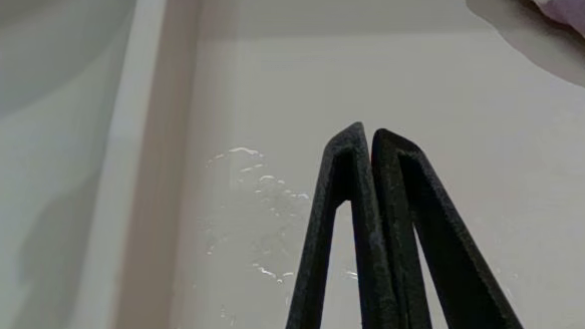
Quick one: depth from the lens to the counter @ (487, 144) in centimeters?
31.6 centimeters.

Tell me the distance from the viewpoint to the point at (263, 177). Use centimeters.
Roughly 31.5 centimeters from the viewpoint.

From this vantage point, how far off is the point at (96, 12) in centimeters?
That's 39.3 centimeters.

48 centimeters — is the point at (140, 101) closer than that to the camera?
Yes.

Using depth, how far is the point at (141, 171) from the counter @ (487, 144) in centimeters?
My estimate is 16.5 centimeters.

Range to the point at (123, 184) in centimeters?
Approximately 26.1 centimeters.

